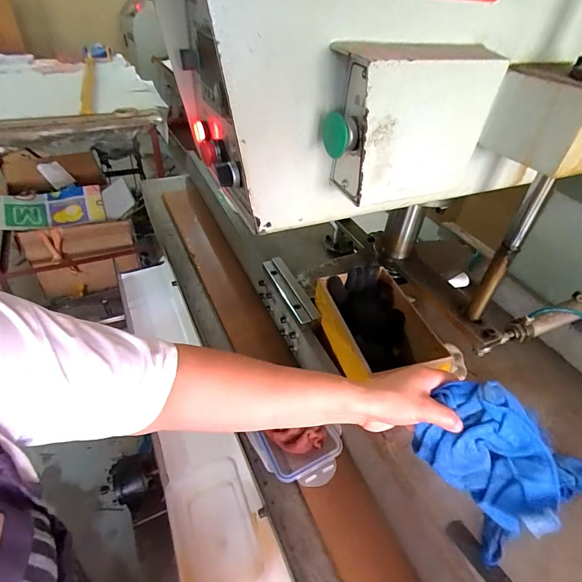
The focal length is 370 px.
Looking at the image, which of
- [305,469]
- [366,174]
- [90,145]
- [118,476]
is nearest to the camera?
[366,174]

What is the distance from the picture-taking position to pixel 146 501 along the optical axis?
0.82 m

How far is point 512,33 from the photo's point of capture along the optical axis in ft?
1.29

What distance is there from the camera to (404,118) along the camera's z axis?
32.9cm

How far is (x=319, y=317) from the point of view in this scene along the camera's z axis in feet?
2.06

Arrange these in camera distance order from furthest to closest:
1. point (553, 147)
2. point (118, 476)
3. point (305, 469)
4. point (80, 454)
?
point (80, 454), point (118, 476), point (305, 469), point (553, 147)

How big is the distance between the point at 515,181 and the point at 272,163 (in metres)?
0.40

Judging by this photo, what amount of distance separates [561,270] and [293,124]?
114.0cm

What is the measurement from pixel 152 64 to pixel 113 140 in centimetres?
73.9

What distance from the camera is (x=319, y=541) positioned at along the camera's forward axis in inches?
19.15

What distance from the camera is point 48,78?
1587 mm

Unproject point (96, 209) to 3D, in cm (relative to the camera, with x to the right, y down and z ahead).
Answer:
(-89.2, -37.3, 171.2)

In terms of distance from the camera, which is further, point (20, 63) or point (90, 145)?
point (90, 145)

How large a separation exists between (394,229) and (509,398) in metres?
0.38

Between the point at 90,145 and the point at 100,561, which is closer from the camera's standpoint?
the point at 100,561

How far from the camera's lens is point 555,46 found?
0.43m

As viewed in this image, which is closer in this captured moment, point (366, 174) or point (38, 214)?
point (366, 174)

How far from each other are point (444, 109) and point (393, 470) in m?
0.41

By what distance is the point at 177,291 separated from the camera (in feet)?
2.80

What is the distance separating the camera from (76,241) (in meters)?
1.67

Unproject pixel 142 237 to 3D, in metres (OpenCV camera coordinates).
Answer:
(-0.703, -0.252, 1.770)

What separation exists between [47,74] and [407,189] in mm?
1870

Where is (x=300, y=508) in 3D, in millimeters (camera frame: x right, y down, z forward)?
(13, 299, 512)
